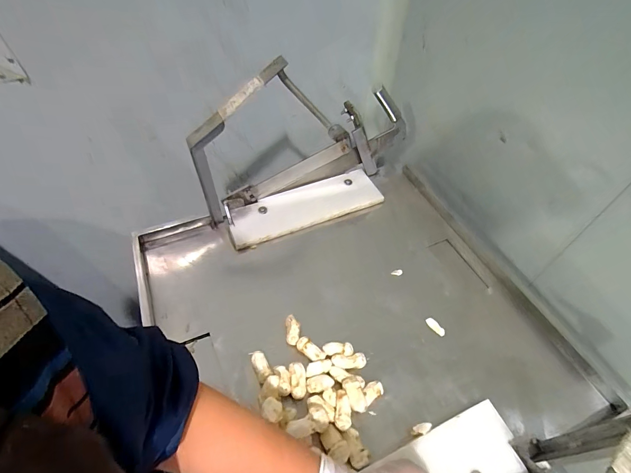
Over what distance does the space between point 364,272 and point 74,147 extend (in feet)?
2.103

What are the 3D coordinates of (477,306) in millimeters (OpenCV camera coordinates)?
(269, 116, 570)

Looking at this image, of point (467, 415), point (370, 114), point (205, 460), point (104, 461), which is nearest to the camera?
point (104, 461)

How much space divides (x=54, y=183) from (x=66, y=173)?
37 millimetres

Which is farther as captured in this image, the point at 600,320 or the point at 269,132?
the point at 269,132

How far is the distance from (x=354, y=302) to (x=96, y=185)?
0.648 meters

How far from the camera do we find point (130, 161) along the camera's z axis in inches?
30.58

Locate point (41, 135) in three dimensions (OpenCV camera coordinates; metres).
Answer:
(-0.527, -0.194, 0.662)

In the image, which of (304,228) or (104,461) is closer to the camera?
(104,461)

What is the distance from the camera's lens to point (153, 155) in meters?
0.776

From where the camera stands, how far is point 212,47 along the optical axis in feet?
1.982

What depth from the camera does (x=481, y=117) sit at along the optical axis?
675 mm

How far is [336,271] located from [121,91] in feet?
1.675

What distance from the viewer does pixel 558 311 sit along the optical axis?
22.56 inches

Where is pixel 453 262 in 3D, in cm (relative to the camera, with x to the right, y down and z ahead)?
(25.0, 4.7, 62.2)

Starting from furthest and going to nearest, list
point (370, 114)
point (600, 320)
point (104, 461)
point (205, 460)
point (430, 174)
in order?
point (370, 114)
point (430, 174)
point (600, 320)
point (205, 460)
point (104, 461)

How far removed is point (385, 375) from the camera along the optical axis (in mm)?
507

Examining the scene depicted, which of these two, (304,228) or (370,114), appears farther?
(370,114)

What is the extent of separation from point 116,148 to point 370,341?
0.657 m

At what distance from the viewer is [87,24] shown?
484 millimetres

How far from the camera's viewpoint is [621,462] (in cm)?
23.0

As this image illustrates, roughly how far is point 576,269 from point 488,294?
0.456 ft

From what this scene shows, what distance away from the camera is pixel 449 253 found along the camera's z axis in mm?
634
